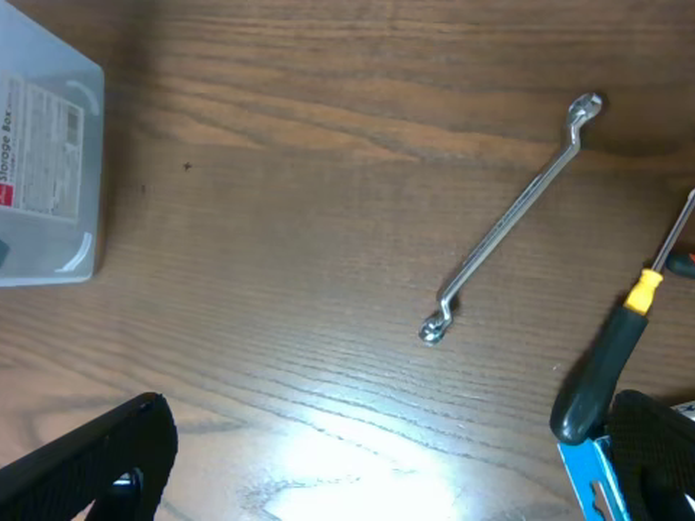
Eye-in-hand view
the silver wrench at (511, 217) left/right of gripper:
right
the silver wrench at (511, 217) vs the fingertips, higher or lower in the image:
higher
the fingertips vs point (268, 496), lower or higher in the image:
higher
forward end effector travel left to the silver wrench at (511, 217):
7.2 inches
